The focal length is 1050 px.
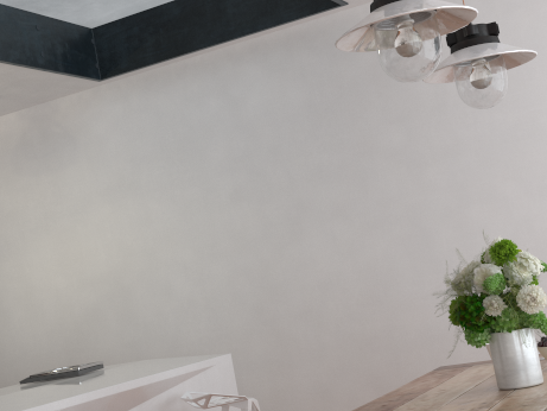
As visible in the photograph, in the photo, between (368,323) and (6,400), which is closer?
(6,400)

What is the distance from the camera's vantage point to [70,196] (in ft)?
20.4

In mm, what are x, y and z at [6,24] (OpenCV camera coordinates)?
(-1351, -918, 5256)

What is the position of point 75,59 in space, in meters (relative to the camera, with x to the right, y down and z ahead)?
(-1.10, -0.81, 5.78)

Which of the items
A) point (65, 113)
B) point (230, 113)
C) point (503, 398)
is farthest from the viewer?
point (65, 113)

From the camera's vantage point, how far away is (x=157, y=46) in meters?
5.84

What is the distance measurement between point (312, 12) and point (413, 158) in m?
0.91

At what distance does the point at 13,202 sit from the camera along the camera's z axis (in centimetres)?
640

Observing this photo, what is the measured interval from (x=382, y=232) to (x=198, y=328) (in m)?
1.20

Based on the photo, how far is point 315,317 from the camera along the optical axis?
5.60 meters

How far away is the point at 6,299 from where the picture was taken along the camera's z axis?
253 inches

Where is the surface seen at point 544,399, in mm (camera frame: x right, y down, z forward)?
(700, 506, 2804)

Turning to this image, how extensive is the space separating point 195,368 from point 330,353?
3.11 ft

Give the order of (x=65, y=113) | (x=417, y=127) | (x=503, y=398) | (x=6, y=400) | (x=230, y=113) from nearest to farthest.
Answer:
(x=503, y=398) → (x=6, y=400) → (x=417, y=127) → (x=230, y=113) → (x=65, y=113)

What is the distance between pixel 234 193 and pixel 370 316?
39.7 inches

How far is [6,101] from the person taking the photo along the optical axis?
608 cm

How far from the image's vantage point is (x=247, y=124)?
5.76 m

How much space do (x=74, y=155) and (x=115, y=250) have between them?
2.08 feet

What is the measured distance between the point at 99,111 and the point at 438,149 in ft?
6.65

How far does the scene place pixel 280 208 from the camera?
5.68m

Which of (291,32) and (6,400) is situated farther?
(291,32)

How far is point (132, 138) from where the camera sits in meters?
6.06
